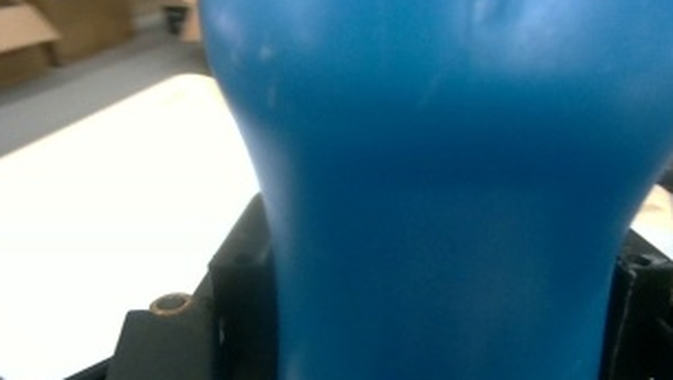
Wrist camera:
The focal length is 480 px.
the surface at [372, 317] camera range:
60 mm
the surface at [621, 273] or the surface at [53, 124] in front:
the surface at [621, 273]
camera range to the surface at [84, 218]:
362 mm
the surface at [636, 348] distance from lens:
73 mm
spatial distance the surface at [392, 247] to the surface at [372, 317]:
11 mm
